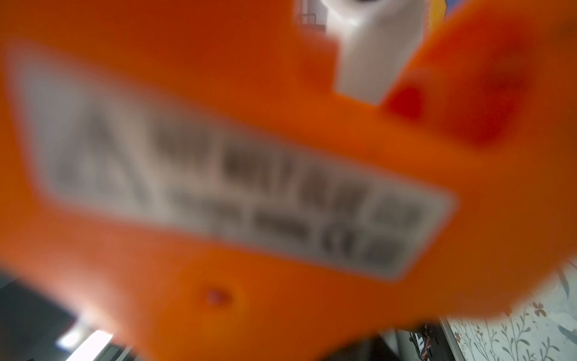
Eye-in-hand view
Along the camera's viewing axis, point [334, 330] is 2 inches out.
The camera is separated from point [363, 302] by 2 inches.
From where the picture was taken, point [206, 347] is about 2 inches away.
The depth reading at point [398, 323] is 2 inches.
